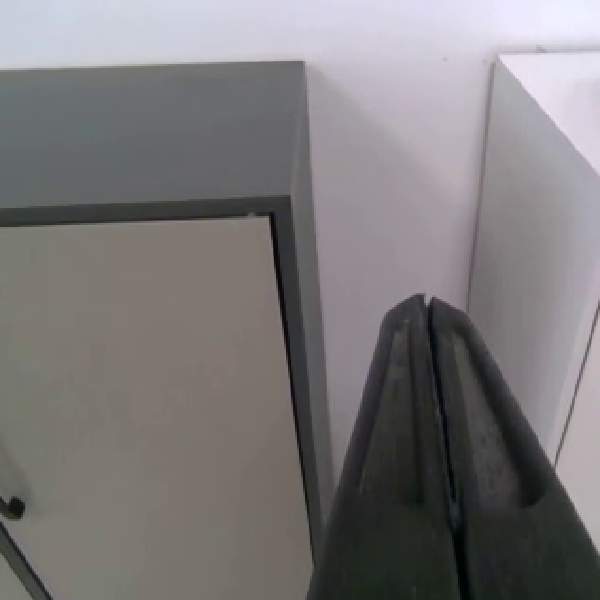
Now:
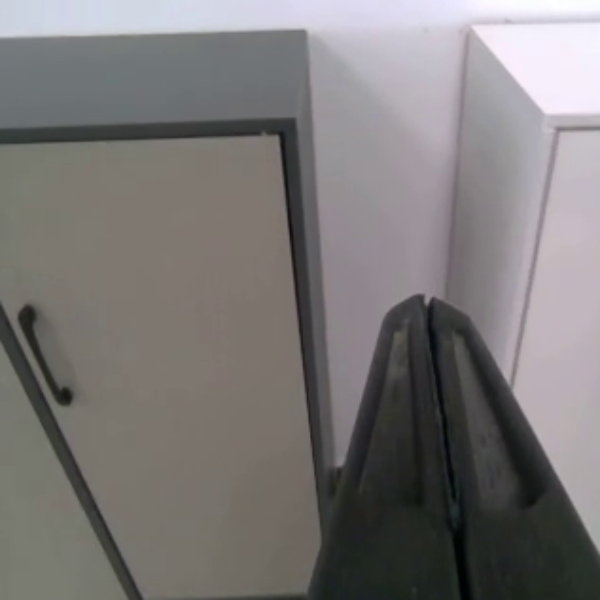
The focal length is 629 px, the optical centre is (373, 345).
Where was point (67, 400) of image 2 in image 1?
[17, 512]
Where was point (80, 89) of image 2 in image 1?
[19, 149]
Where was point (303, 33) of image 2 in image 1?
[300, 64]
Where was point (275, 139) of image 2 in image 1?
[264, 219]
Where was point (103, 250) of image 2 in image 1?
[48, 352]
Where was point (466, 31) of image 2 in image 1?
[492, 60]
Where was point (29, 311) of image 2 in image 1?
out of view
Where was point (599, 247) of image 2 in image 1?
out of view
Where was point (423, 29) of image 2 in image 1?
[441, 57]
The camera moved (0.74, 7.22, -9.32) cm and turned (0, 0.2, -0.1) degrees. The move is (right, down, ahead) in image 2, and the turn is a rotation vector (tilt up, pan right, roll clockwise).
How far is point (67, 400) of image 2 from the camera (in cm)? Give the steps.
Same point in image 1: (17, 512)
Lens distortion: small
With the camera's turn undone = (17, 512) rotated by (0, -0.2, 0.1) degrees = (14, 512)
Disparity in y = 512 - 400 = 112 px
Pixels from centre = 512 - 345 = 167 px
Depth = (focal length * move down - pixels from centre * move ahead) / disparity = (629 * 7.22 - 167 * (-9.32)) / 112 = (4541.38 - (-1556.44)) / 112 = 6097.82 / 112 = 54.4 cm
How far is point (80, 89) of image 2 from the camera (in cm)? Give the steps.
Same point in image 1: (19, 149)
Lens distortion: small
With the camera's turn undone = (19, 149) rotated by (0, -0.2, 0.1) degrees = (16, 148)
Disparity in x = 16 - 80 = -64 px
Pixels from centre = 16 - 373 = -357 px
Depth = (focal length * move right - pixels from centre * move ahead) / disparity = (629 * 0.74 - (-357) * (-9.32)) / (-64) = (465.46 - 3327.24) / (-64) = -2861.78 / (-64) = 44.7 cm
